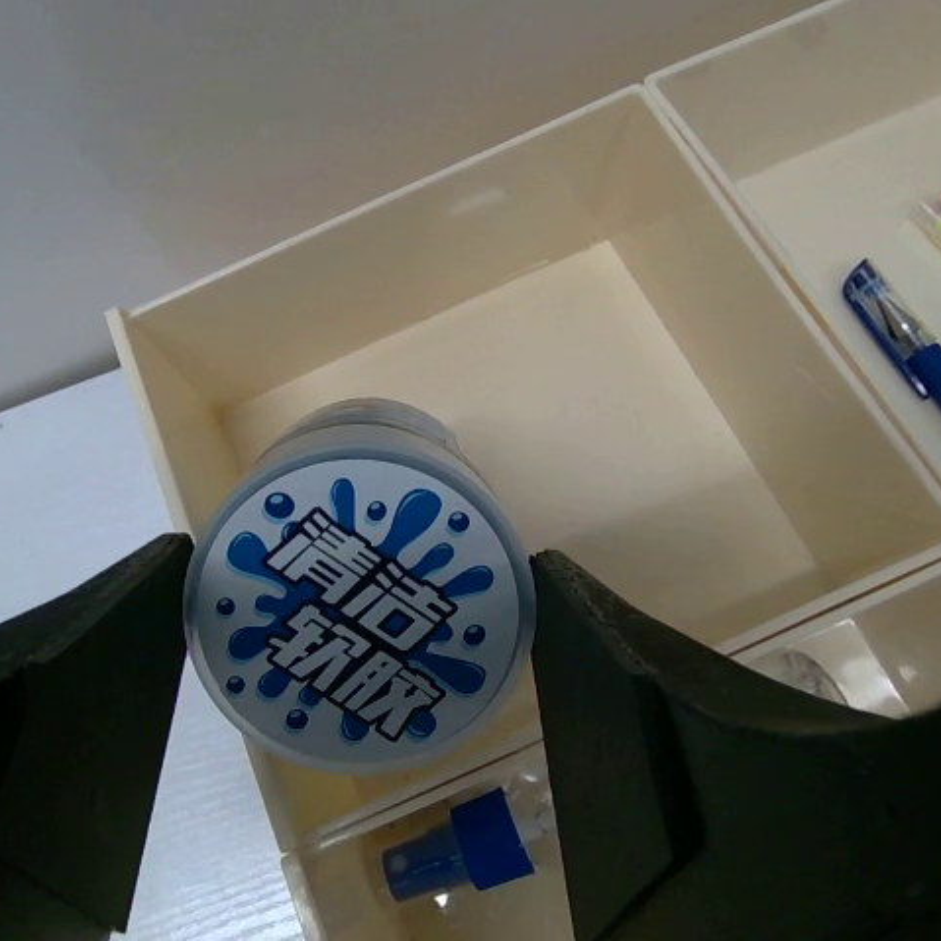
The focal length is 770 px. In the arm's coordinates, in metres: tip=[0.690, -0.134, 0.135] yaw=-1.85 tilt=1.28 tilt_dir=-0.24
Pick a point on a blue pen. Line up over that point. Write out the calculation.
Blue pen: pixel (908, 342)
Going straight down, the gripper lands at: (359, 562)
Gap right in the picture ~ 0.161 m
Gap up in the picture ~ 0.094 m
Picture right, in the arm's axes = (cos(yaw), sin(yaw)) = (cos(-1.85), sin(-1.85)) = (-0.276, -0.961)
Picture up, in the arm's axes = (-sin(yaw), cos(yaw)) = (0.961, -0.276)
Move = gap right * picture right + gap up * picture up = 0.161 * (-0.276, -0.961) + 0.094 * (0.961, -0.276) = (0.046, -0.181) m
Target = tip + move = (0.690, -0.134) + (0.046, -0.181) = (0.736, -0.315) m
Distance to move = sqrt(0.046**2 + (-0.181)**2) = 0.187 m
Lined up before the move (within 0.02 m)? 0.187 >= 0.02, so no
